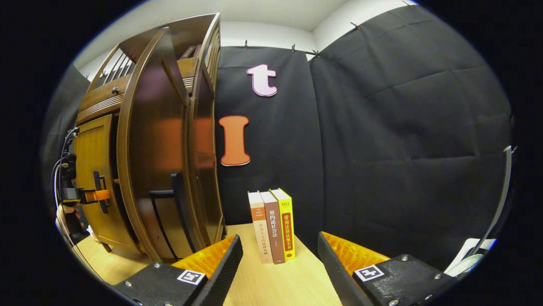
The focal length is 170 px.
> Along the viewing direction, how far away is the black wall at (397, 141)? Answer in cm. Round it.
53 cm or so.
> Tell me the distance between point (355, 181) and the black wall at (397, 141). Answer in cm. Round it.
33 cm
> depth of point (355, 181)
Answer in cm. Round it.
Roughly 76 cm from the viewpoint.
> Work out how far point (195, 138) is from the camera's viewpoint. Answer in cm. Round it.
Close to 37 cm.
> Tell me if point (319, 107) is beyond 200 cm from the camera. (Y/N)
N
